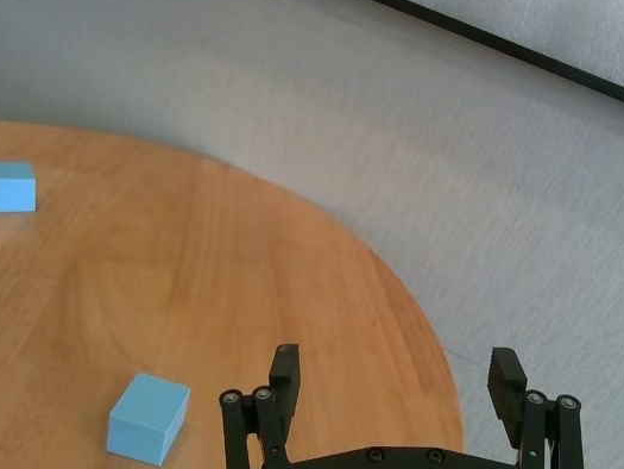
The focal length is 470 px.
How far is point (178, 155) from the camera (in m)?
0.570
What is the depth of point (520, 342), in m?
0.579
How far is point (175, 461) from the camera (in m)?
0.255
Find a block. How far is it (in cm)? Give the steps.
Location: (146, 418)
Opposite edges: (113, 408), (180, 429)
Span in pixels = √((180 - 113)² + (429 - 408)²) = 70 px
Real span ≈ 3.6 cm
Distance = focal length · real span / span in pixels = 470 · 3.6 / 70 = 24.2 cm
